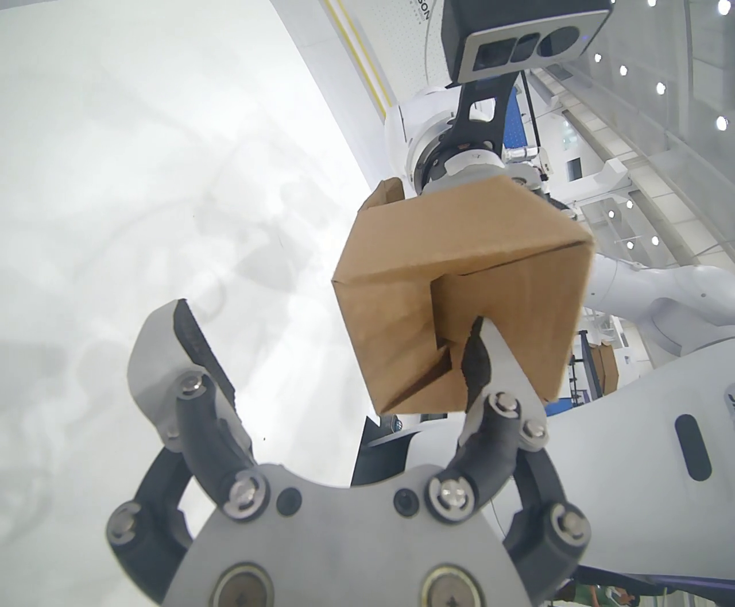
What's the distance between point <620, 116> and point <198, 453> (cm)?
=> Approx. 714.5 centimeters.
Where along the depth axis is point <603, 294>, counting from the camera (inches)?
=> Approx. 15.9 inches.
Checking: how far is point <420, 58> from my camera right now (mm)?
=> Approx. 2190 millimeters.
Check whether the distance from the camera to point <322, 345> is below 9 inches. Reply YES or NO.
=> NO.
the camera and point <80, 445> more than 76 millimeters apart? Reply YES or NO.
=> YES.
